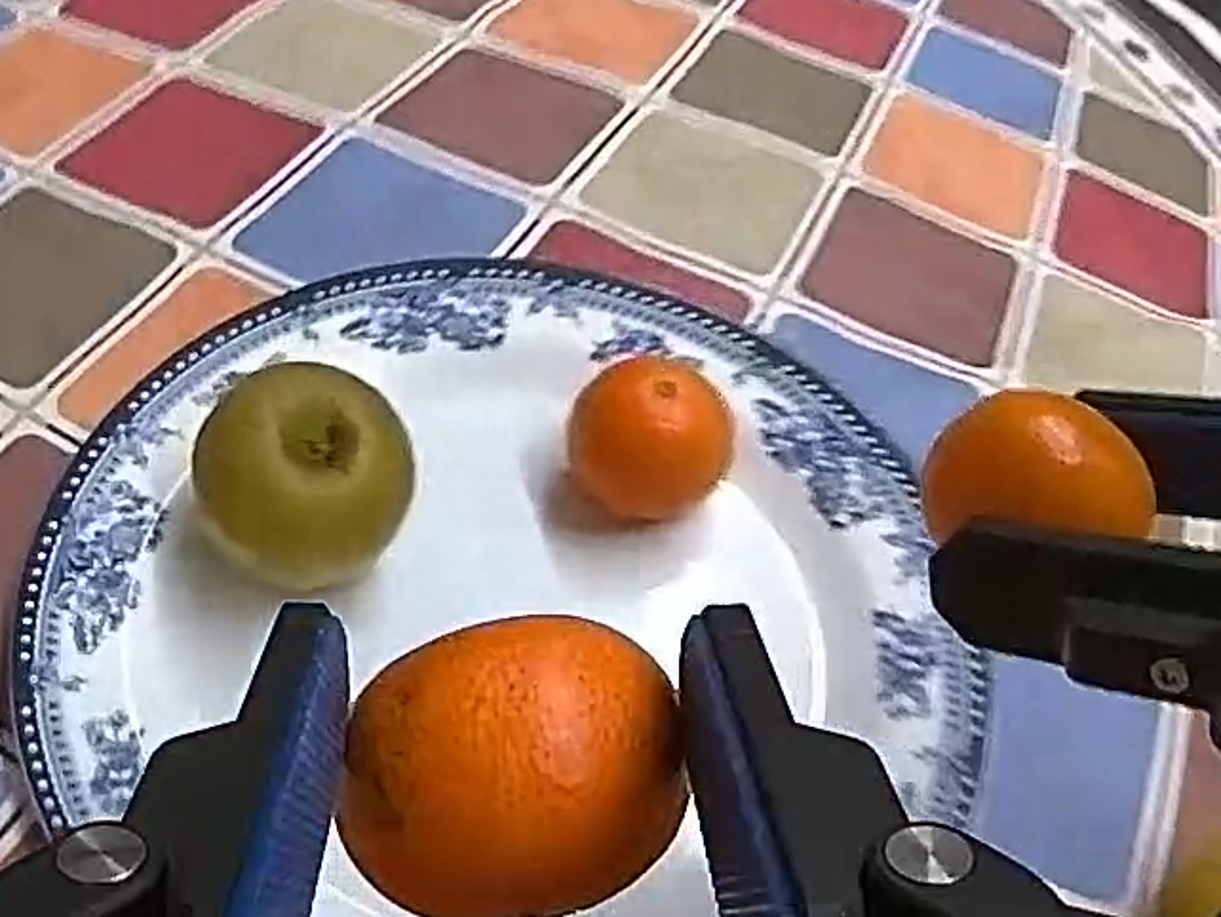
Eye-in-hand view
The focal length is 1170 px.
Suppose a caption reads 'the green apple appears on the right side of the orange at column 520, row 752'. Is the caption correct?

no

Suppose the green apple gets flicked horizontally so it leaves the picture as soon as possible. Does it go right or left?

left

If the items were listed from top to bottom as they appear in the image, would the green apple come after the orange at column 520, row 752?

no

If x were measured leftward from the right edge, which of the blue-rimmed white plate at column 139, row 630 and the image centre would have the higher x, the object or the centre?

the object

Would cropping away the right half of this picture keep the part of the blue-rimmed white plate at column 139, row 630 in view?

yes

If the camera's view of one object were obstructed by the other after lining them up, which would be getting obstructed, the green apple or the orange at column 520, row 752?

the green apple

